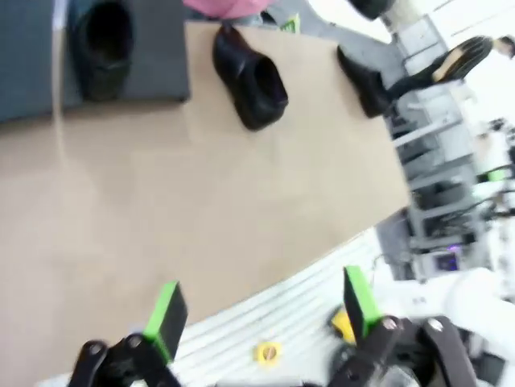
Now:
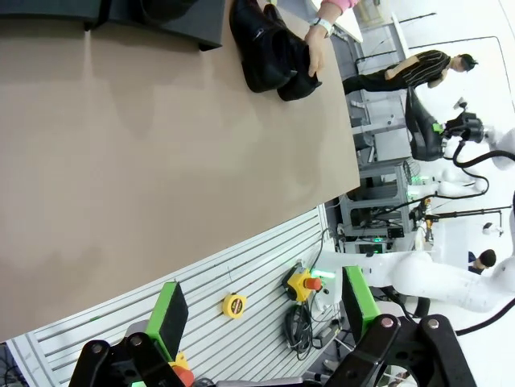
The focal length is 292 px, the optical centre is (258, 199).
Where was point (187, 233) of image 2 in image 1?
[183, 294]
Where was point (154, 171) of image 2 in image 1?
[141, 238]
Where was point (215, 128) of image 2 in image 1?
[207, 181]
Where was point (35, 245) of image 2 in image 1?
[37, 314]
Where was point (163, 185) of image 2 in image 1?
[152, 251]
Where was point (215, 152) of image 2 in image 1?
[209, 207]
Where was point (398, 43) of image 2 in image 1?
[438, 34]
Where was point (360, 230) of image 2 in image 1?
[434, 241]
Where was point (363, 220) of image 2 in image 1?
[436, 229]
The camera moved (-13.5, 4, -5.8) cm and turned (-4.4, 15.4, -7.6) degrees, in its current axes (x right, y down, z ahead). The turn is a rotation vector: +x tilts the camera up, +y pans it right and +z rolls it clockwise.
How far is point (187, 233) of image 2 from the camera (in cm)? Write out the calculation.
Same point in image 1: (183, 294)
Lens distortion: too large to triangulate
Depth by eye: about 45.8 cm
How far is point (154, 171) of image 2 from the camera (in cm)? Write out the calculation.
Same point in image 1: (141, 238)
Lens distortion: too large to triangulate
Depth by eye: about 42.1 cm
